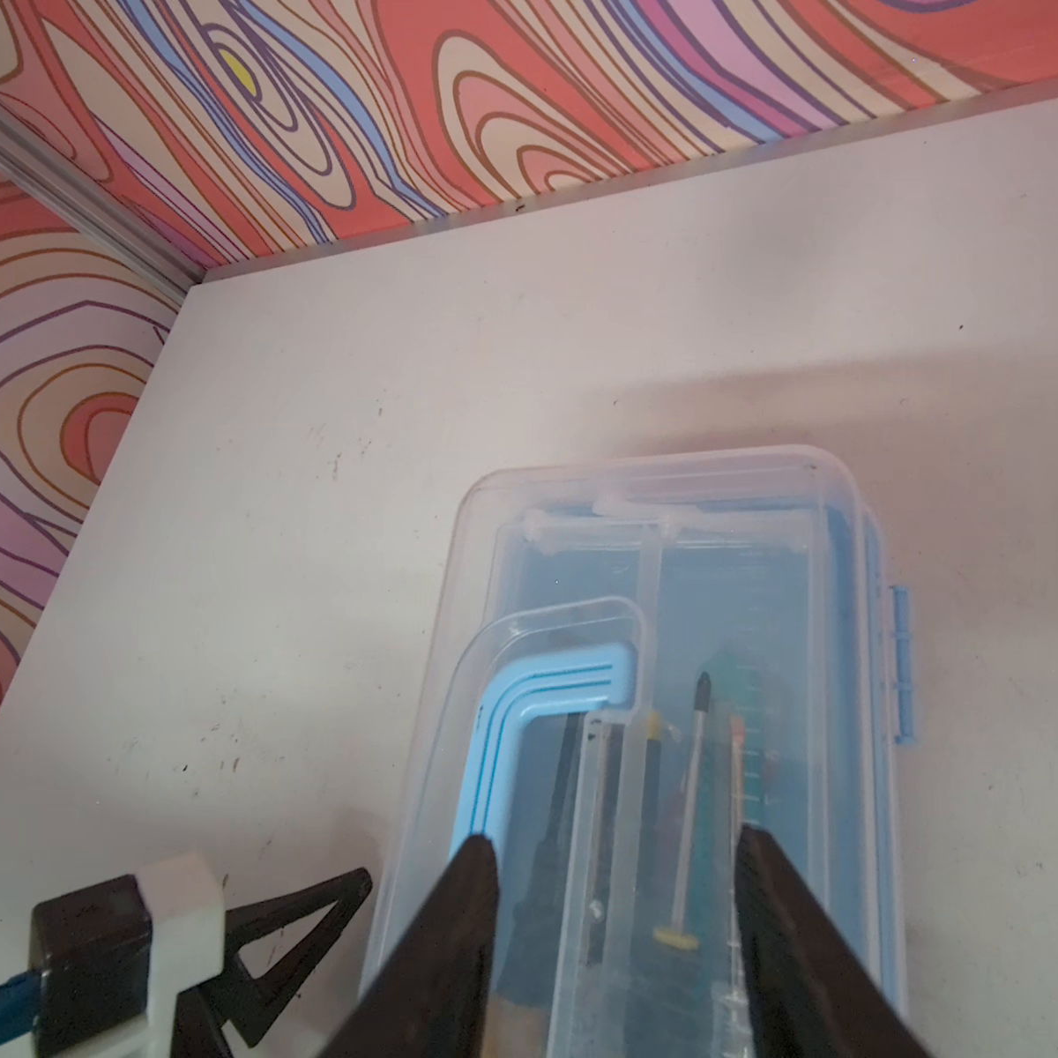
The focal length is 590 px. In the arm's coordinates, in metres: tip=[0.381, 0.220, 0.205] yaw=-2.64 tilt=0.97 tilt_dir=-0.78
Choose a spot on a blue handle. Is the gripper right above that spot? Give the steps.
Blue handle: at (504, 696)
Spot straight below the gripper: (770, 840)
Offset right in the image ≈ -0.060 m
Offset up in the image ≈ 0.041 m
Image right, in the arm's axes = (cos(yaw), sin(yaw)) = (cos(-2.64), sin(-2.64)) = (-0.877, -0.481)
Image up, in the arm's axes = (-sin(yaw), cos(yaw)) = (0.481, -0.877)
Move = offset right × image right + offset up × image up = -0.060 × (-0.877, -0.481) + 0.041 × (0.481, -0.877) = (0.072, -0.007) m
Goal = tip + move = (0.381, 0.220) + (0.072, -0.007) = (0.453, 0.213) m
Length of the move = √(0.072² + (-0.007)²) = 0.072 m
Lined up (within 0.02 m)? 0.072 ≥ 0.02, so no
